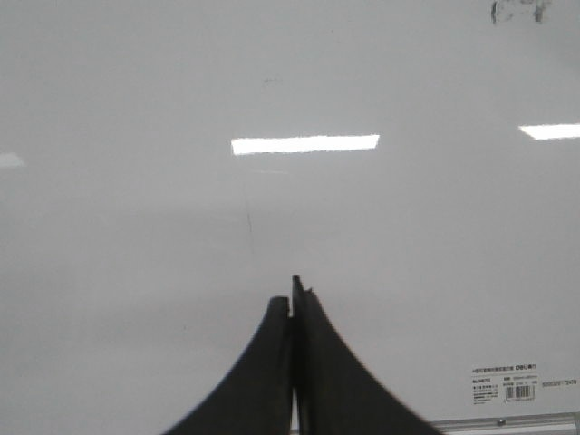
<question>Measure the sideways offset of the whiteboard at [135, 227] from the jaws. Reply in plain English.</question>
<answer>I need to move sideways to line up with the whiteboard at [135, 227], and the move is 10.9 cm to the left.</answer>
<question>Check whether the printed label at [516, 389] sits less than 59 cm away from the jaw tips.</question>
<answer>yes</answer>
<question>With 9 cm more along my pointing direction, would I still be short of the whiteboard at [135, 227]?</question>
<answer>yes</answer>
